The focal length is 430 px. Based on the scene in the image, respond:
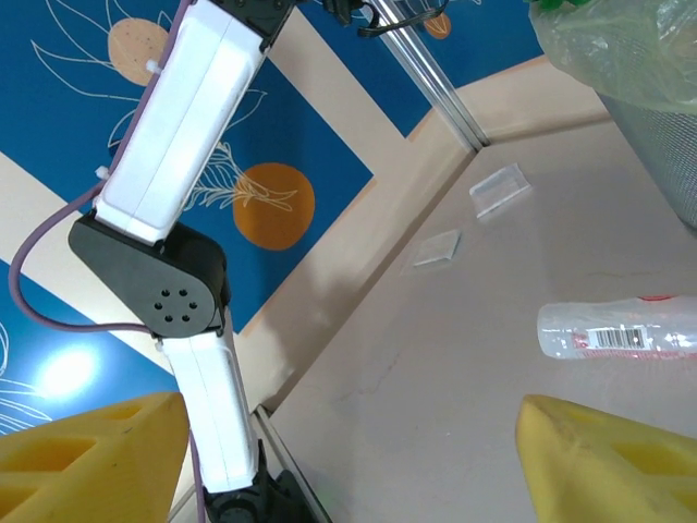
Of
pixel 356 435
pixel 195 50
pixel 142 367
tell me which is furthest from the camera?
pixel 142 367

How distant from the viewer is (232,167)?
75.5cm

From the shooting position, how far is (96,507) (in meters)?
0.06

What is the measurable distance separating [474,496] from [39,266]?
2.211ft

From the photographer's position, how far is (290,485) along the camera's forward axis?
1.927 feet

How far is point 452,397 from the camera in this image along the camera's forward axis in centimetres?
51.0

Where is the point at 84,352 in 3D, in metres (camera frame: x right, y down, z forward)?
(-0.423, 0.147, 0.685)

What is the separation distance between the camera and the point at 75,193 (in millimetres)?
662

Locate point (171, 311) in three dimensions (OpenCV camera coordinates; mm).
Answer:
(-141, 40, 345)

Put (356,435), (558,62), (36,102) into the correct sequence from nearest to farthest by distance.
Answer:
1. (558,62)
2. (356,435)
3. (36,102)

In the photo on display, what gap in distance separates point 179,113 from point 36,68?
49.6 cm

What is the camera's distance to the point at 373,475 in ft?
1.68

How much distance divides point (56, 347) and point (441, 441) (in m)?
0.60

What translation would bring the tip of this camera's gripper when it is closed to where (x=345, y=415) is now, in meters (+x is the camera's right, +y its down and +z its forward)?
(-0.002, 0.192, 0.532)

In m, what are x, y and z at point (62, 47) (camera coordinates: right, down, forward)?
(-0.425, -0.321, 0.634)

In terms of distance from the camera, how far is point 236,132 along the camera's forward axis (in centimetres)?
75.2

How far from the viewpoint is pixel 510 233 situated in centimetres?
64.8

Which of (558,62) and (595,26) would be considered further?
(558,62)

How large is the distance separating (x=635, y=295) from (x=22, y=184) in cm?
81.7

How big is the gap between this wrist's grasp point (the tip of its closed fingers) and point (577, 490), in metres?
0.04

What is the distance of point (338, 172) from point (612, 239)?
1.628 feet

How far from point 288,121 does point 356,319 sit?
0.39 metres

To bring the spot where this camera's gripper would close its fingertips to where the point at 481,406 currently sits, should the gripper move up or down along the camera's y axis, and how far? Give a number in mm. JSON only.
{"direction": "down", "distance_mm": 127}

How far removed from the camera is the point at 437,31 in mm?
800

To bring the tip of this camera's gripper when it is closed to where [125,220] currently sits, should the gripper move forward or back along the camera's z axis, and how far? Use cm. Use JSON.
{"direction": "forward", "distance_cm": 22.9}

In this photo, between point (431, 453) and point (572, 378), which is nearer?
point (572, 378)

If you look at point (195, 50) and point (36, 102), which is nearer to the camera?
point (195, 50)
